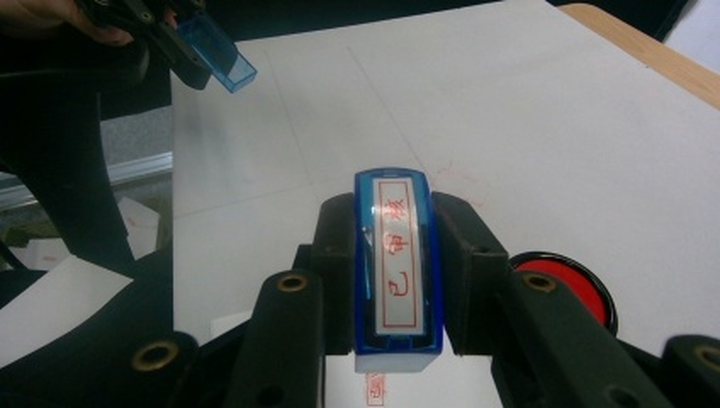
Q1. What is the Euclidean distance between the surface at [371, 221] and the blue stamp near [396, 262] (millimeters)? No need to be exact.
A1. around 11 millimetres

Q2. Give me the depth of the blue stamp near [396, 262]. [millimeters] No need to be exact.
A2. around 83 millimetres

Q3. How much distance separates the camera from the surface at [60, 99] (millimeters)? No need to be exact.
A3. around 315 millimetres

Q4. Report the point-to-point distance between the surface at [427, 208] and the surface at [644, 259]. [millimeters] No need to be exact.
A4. around 242 millimetres

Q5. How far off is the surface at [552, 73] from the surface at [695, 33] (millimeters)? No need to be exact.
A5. around 1427 millimetres

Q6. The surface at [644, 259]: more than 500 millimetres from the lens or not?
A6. no

